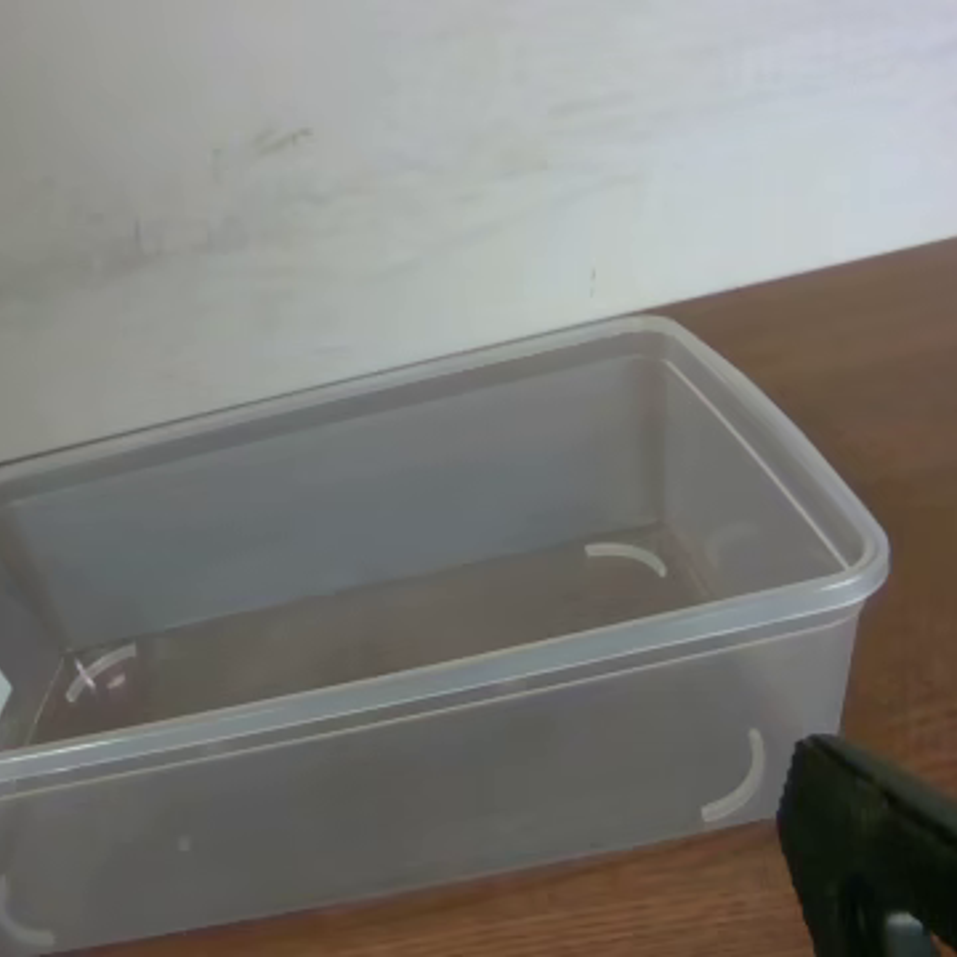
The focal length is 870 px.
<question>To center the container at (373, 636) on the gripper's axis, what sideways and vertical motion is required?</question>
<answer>left by 0.1 in; down by 6.1 in</answer>
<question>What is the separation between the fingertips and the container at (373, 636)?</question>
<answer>approximately 11.2 in</answer>
